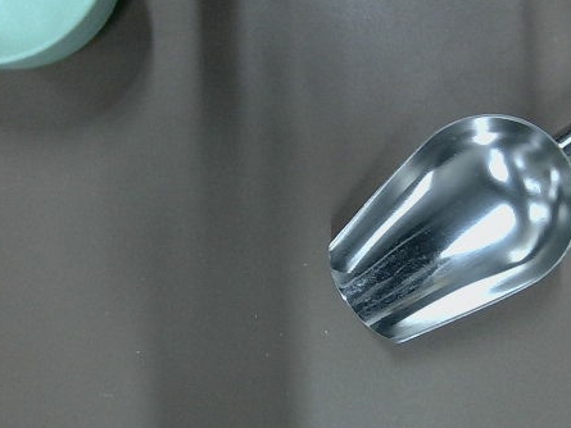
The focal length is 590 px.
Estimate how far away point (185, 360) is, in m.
0.358
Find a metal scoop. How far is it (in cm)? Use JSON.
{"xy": [462, 226], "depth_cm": 33.7}
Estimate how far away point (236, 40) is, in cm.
35.8
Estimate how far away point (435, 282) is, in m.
0.341
